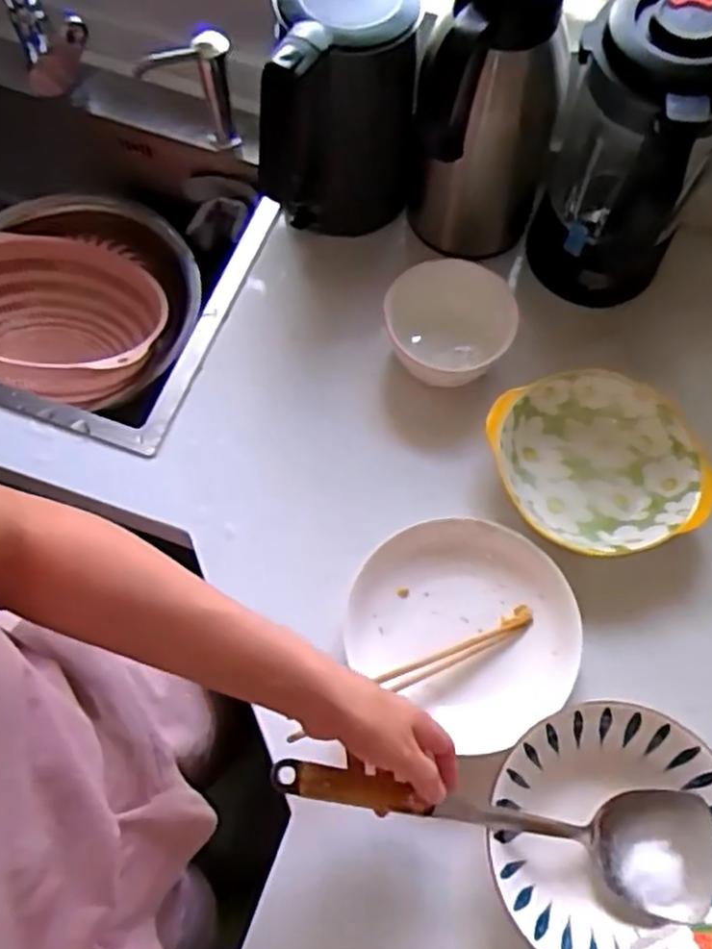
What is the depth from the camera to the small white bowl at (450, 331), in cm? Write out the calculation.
Opposite edges: (384, 322), (519, 322)
Physical span across the line of sight ≈ 14.0 cm
Span in pixels = 519 − 384 = 135 px
Focal length ≈ 750 px
Distance from the camera = focal length × physical span / span in pixels = 750 × 14.0 / 135 = 77.8 cm
